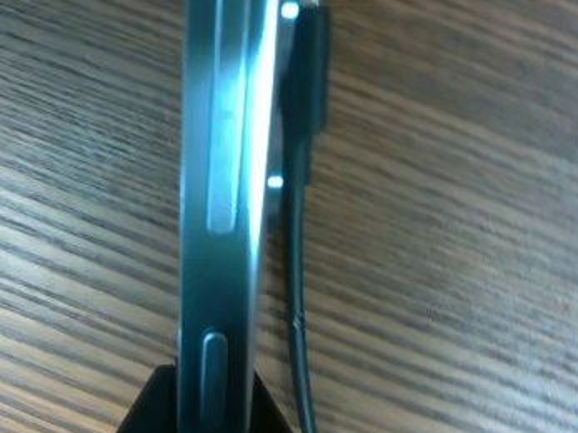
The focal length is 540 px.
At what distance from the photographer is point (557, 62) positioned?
0.342 ft

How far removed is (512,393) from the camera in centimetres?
13.5

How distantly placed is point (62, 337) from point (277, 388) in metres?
0.058

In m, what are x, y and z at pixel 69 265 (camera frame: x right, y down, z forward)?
(-0.054, 0.012, 0.128)

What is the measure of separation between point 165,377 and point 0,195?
2.71 inches

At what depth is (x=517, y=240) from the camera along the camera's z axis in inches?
4.69

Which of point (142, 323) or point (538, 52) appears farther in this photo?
point (142, 323)

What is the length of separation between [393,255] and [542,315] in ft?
0.112

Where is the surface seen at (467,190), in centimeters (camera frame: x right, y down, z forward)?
(3.5, -0.5, 11.5)

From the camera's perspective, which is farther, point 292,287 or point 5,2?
point 292,287

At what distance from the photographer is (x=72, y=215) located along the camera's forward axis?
122mm

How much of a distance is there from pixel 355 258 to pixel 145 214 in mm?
48

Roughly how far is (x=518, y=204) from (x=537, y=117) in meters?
0.018

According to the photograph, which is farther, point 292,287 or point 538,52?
point 292,287

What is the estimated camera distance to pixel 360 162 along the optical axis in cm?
11.4

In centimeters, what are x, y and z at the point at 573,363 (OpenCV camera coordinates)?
(6.2, 3.2, 13.1)

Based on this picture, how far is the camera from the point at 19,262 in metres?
0.129

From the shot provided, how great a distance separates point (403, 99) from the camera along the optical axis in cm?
10.8

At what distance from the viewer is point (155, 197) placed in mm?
119

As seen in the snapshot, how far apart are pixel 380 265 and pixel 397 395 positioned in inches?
1.42

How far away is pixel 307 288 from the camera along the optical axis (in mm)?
127
